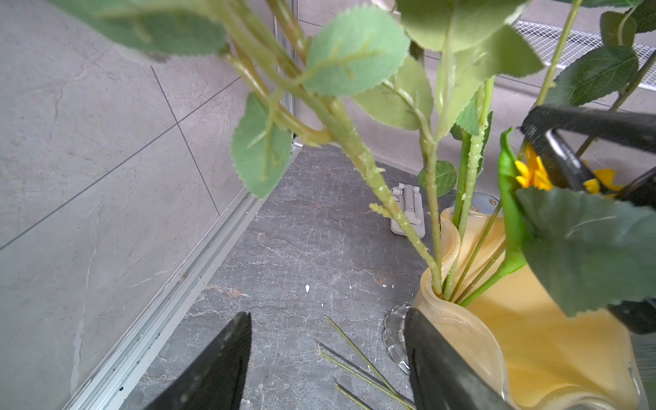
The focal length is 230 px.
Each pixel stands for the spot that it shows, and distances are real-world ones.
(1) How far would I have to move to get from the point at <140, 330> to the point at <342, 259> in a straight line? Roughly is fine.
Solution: 34 centimeters
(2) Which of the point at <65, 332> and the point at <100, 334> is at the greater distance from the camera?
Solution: The point at <100, 334>
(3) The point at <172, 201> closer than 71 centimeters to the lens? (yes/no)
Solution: Yes
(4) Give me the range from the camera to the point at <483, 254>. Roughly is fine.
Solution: 21 centimeters
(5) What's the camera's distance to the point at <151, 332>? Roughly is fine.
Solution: 33 centimeters
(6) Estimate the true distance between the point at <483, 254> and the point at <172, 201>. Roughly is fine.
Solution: 42 centimeters
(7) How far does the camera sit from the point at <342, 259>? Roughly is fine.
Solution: 41 centimeters
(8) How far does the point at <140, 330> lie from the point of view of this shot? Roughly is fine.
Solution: 36 centimeters
